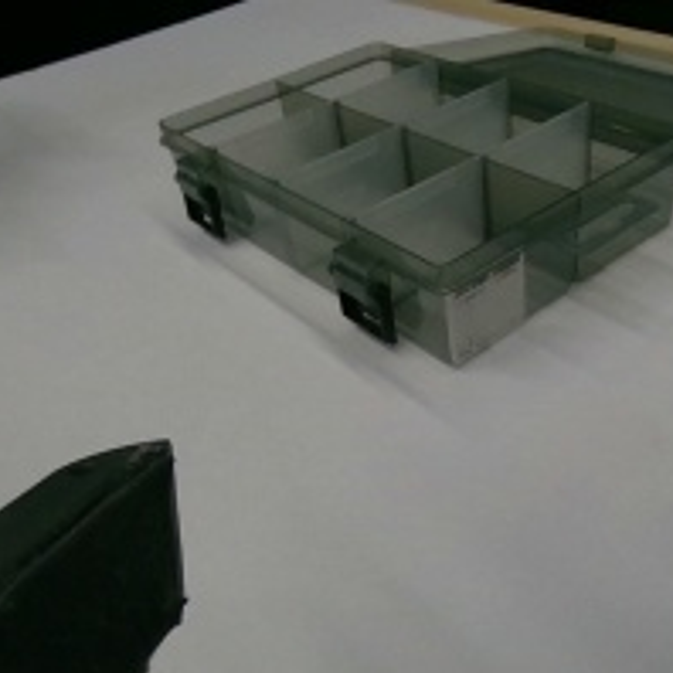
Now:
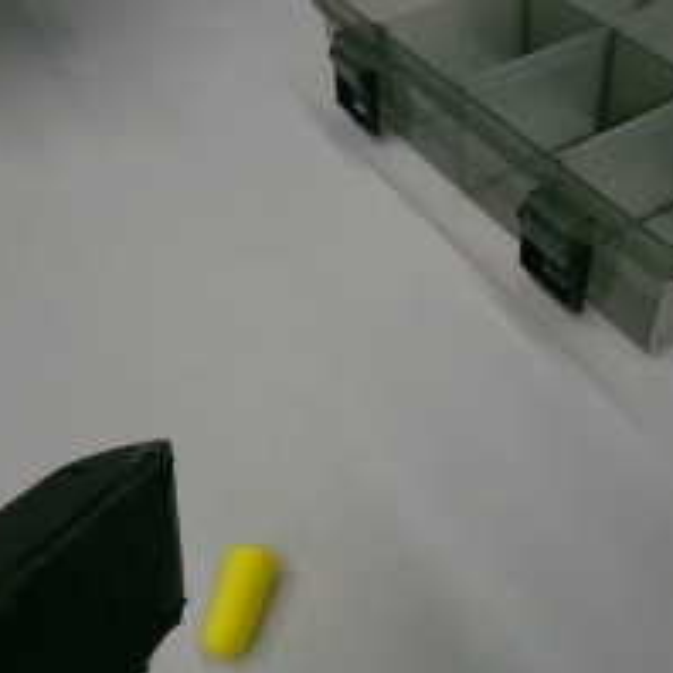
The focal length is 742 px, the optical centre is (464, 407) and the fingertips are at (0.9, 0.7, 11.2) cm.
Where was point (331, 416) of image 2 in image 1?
[187, 458]
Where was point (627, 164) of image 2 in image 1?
[421, 222]
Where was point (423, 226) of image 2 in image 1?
[265, 302]
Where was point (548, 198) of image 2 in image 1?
[349, 252]
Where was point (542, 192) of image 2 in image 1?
[343, 248]
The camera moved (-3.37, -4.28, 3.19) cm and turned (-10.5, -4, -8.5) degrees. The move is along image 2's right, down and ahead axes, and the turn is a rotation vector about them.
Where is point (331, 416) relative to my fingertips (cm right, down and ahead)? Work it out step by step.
Same point in image 1: (187, 458)
Lens distortion: small
Without the rotation = (187, 458) rotated by (10.5, 4, 8.5) degrees = (248, 285)
Disparity in y = 285 − 416 = -131 px
Pixels from centre = 285 − 407 = -122 px
Depth = (focal length × move down − pixels from centre × move ahead) ÷ disparity = (742 × (-4.28) − (-122) × 3.19) ÷ (-131) = (-3175.76 − (-389.18)) ÷ (-131) = -2786.58 ÷ (-131) = 21.3 cm
Right of the camera = (x − centre x) × depth ÷ focal length = (331 − 464) × 21.3 ÷ 742 = -3.8 cm
Down from the camera = (y − centre y) × depth ÷ focal length = (416 − 407) × 21.3 ÷ 742 = 0.3 cm
From the fingertips = (right, down, depth) − fingertips = (-3.8, 0.3, 21.3) − (0.9, 0.7, 11.2) = (-4.7, -0.4, 10.1) cm
Between the fingers? no
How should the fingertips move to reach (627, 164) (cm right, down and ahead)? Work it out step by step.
Same point in image 1: (421, 222)
Lens distortion: small
Without the rotation = (421, 222) rotated by (10.5, 4, 8.5) degrees = (512, 69)
Disparity in x = 512 − 627 = -115 px
Pixels from centre = 512 − 464 = 48 px
Depth = (focal length × move right − pixels from centre × move ahead) ÷ disparity = (742 × (-3.37) − 48 × 3.19) ÷ (-115) = (-2500.54 − 153.12) ÷ (-115) = -2653.66 ÷ (-115) = 23.1 cm
Right of the camera = (x − centre x) × depth ÷ focal length = (627 − 464) × 23.1 ÷ 742 = 5.1 cm
Down from the camera = (y − centre y) × depth ÷ focal length = (164 − 407) × 23.1 ÷ 742 = -7.6 cm
From the fingertips = (right, down, depth) − fingertips = (5.1, -7.6, 23.1) − (0.9, 0.7, 11.2) = (4.2, -8.3, 11.9) cm
Between the fingers? no
